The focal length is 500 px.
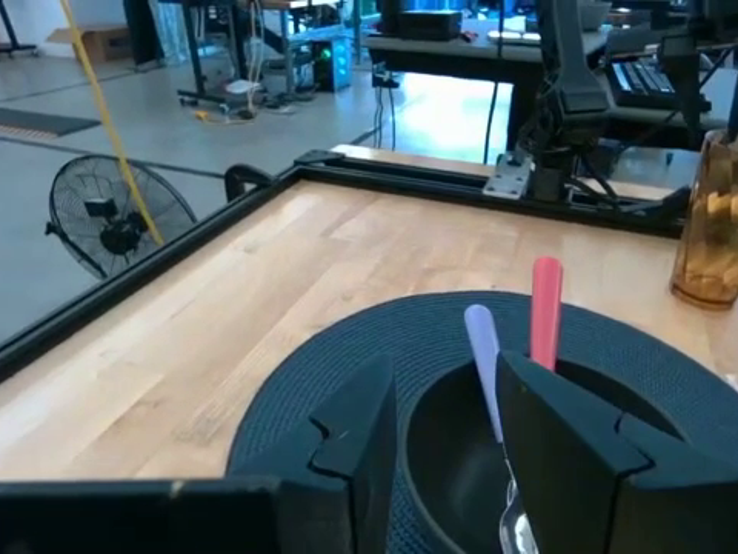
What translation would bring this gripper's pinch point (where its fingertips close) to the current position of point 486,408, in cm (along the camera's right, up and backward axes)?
(5.5, -6.0, -18.9)

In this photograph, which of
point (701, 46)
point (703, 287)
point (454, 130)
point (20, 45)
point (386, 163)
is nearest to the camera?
point (701, 46)

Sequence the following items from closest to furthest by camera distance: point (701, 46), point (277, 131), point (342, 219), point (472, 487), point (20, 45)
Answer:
point (472, 487) → point (701, 46) → point (342, 219) → point (277, 131) → point (20, 45)

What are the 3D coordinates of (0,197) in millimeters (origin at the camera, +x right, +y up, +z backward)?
(-2078, 447, -2908)

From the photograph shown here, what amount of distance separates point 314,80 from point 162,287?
16.385ft

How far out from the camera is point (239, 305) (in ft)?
1.623

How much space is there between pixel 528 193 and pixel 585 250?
0.131 metres

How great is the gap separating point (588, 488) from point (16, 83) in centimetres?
671.3

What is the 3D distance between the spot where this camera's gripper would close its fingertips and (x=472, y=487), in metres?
0.210

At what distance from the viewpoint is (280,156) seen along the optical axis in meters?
3.391

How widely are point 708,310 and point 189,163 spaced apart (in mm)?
3270

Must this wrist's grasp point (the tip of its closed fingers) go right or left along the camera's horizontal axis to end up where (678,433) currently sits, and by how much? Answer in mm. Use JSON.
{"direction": "right", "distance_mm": 146}

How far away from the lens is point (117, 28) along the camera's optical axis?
5.586 m

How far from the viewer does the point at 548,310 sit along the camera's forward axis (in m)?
0.300

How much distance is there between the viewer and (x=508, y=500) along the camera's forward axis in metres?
0.274

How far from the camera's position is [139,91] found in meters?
5.070

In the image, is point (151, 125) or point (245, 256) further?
point (151, 125)

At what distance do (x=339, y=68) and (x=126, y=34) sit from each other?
2.509 m

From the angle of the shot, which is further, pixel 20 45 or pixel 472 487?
pixel 20 45

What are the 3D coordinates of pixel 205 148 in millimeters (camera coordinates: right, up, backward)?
(-1137, 894, -3534)

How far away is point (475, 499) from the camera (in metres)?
0.281

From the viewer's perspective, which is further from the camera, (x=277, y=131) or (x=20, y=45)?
(x=20, y=45)

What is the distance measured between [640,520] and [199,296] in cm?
49.9

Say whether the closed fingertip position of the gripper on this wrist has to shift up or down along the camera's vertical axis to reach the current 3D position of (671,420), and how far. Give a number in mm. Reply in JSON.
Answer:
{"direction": "down", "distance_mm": 57}

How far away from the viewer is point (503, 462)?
291mm

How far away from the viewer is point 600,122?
590 mm

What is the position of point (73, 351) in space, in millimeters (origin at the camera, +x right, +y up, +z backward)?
(-254, -64, -439)
